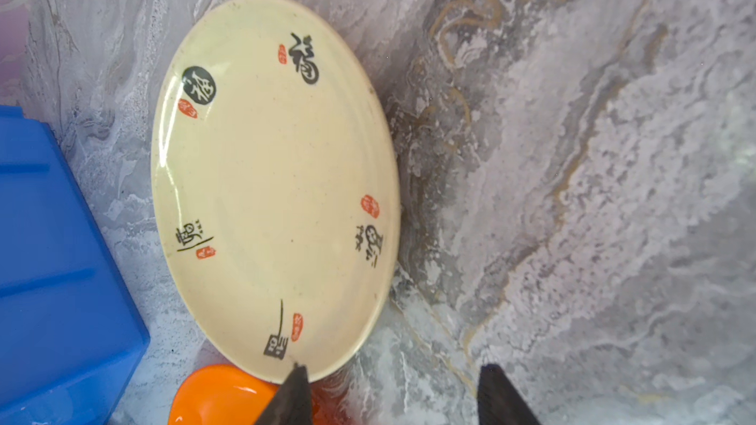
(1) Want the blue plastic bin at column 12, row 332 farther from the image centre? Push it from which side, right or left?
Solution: right
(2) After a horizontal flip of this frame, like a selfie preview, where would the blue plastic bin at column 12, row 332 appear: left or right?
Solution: right
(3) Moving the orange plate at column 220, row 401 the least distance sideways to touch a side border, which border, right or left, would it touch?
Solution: left
